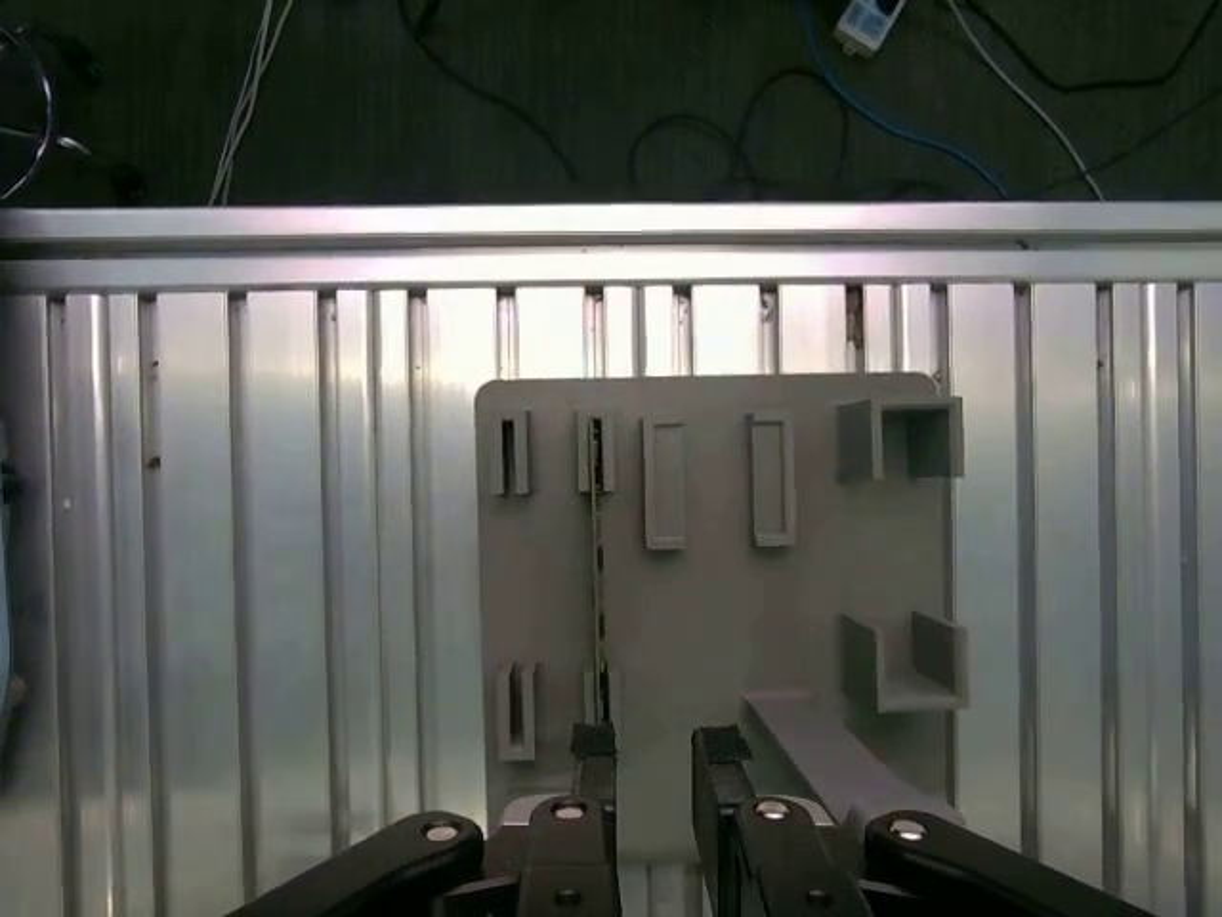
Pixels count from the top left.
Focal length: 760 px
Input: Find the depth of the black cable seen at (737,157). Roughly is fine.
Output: The distance from the camera to the black cable seen at (737,157) is 1.16 m.
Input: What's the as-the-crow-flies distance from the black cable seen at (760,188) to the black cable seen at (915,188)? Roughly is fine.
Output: The black cable seen at (760,188) and the black cable seen at (915,188) sit about 0.25 m from each other.
